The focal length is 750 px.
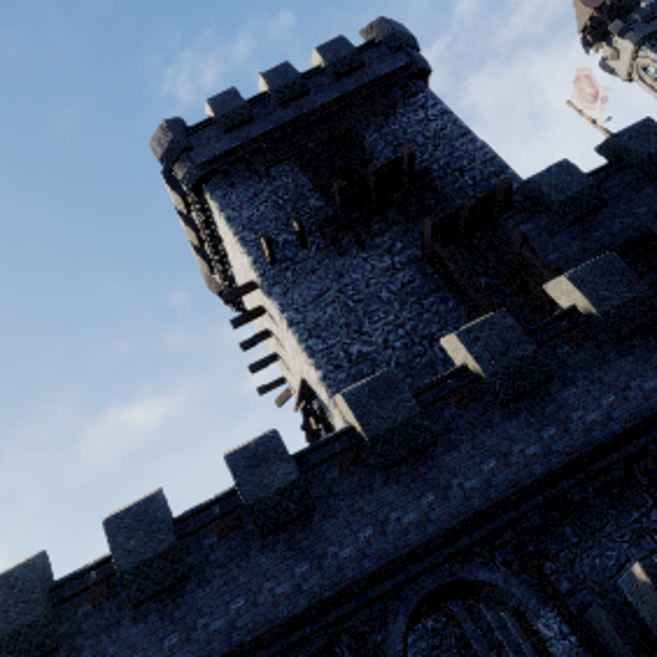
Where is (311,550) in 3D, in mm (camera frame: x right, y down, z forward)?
(-523, 4454, 16903)

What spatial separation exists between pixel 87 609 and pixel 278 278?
12.5 metres

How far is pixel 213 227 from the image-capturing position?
96.8ft

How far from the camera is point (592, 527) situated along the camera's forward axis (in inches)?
676

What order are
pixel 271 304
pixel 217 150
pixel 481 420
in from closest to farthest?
pixel 481 420 < pixel 271 304 < pixel 217 150

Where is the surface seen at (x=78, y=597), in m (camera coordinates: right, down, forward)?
(-5.47, 5.64, 16.69)

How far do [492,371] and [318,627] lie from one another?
6463 millimetres

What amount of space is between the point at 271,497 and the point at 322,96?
17.6m

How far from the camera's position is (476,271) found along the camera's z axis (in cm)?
2551

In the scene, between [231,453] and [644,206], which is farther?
[644,206]

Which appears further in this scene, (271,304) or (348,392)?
(271,304)

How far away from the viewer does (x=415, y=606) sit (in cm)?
1677

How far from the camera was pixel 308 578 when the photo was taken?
16.7 meters

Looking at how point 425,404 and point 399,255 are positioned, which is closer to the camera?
point 425,404

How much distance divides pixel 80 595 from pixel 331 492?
5833 mm

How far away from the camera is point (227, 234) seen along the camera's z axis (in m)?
27.8

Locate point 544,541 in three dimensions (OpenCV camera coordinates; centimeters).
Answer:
(414, 405, 1718)

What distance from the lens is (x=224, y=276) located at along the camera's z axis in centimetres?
3398

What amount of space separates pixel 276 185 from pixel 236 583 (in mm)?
15346

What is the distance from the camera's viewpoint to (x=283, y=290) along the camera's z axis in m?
25.7

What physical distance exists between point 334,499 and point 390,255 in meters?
10.8

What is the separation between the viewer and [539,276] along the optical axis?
23.4 m

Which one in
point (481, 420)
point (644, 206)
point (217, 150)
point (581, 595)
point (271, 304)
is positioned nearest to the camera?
point (581, 595)
